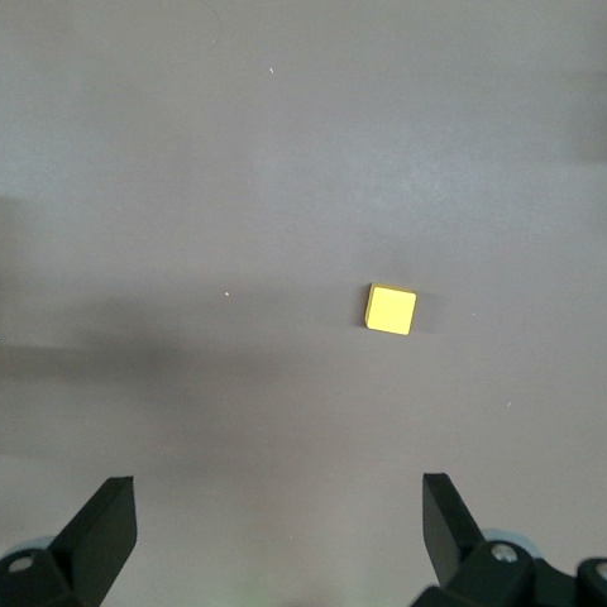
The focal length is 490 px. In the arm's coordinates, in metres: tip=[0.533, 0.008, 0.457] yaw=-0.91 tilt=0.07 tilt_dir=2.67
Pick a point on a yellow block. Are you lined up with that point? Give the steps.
Yellow block: at (391, 304)
Where the gripper would land: (322, 299)
Gap right in the picture ≈ 0.081 m
Gap up in the picture ≈ 0.000 m
Picture right, in the arm's axes = (cos(yaw), sin(yaw)) = (cos(-0.91), sin(-0.91)) = (0.614, -0.790)
Picture up, in the arm's axes = (-sin(yaw), cos(yaw)) = (0.790, 0.614)
Move = gap right × picture right + gap up × picture up = 0.081 × (0.614, -0.790) + 0.000 × (0.790, 0.614) = (0.050, -0.064) m
New position = tip + move = (0.533, 0.008) + (0.050, -0.064) = (0.583, -0.056) m
Length of the move = √(0.050² + (-0.064)²) = 0.081 m
Lined up (within 0.02 m)? 0.081 ≥ 0.02, so no
